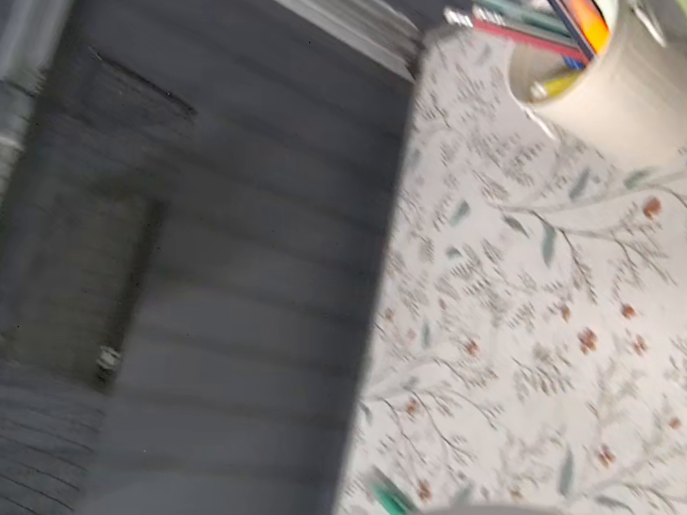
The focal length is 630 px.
Note to self: check how much farther the spot at pixel (149, 11) is from the camera than the spot at pixel (638, 179). Round it.
Answer:
22 cm.
Quick check: how far is the spot at pixel (76, 182) from the spot at pixel (638, 179)? Round it.
Answer:
48 cm.
Quick one: how much further out is the spot at pixel (8, 424) than the spot at pixel (596, 186)? Round it.
Answer:
8 cm.
What's the distance from my viewpoint to the spot at pixel (234, 105)? Round it.
Answer:
70 cm.
